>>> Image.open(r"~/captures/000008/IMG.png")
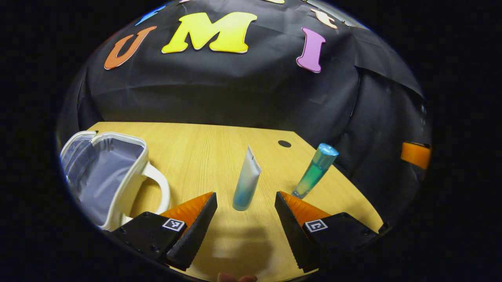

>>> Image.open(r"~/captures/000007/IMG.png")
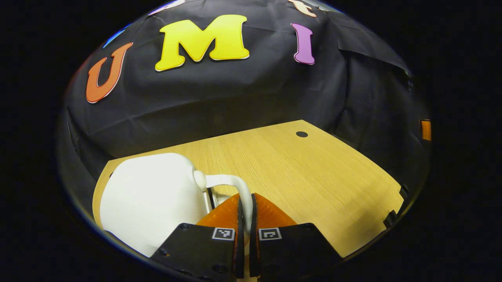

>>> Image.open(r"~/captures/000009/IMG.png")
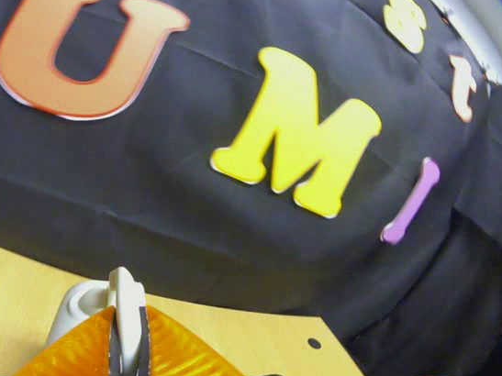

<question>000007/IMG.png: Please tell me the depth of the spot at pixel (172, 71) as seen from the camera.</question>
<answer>310 mm</answer>
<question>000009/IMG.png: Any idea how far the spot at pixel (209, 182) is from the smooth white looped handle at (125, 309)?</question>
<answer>440 mm</answer>
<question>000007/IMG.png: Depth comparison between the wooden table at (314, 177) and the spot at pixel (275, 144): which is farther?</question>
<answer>The spot at pixel (275, 144)</answer>
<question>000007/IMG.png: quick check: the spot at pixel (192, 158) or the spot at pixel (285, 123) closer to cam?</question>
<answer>The spot at pixel (192, 158)</answer>
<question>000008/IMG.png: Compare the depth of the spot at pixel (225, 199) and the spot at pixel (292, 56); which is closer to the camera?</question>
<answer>The spot at pixel (225, 199)</answer>
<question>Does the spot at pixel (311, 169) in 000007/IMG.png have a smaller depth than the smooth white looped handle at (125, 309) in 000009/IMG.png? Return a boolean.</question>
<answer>False</answer>
